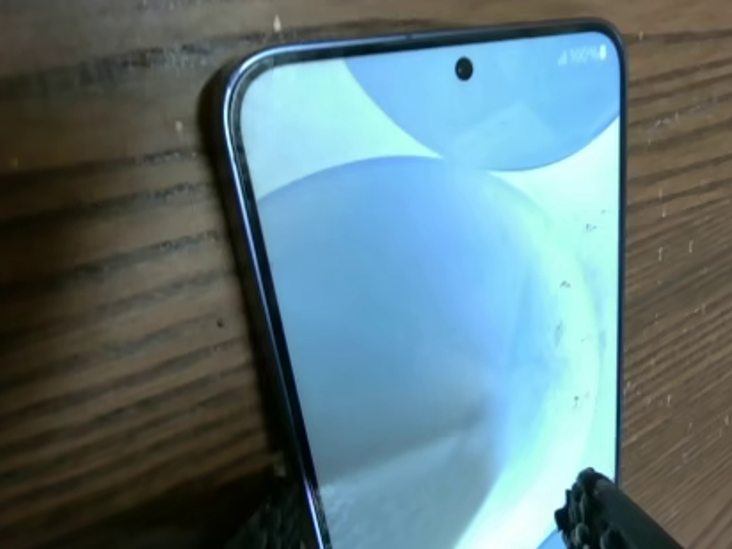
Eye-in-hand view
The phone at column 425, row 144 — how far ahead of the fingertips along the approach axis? 0.8 in.
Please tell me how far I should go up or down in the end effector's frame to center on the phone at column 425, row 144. 2.2 in up.
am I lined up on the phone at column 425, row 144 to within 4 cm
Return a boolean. False
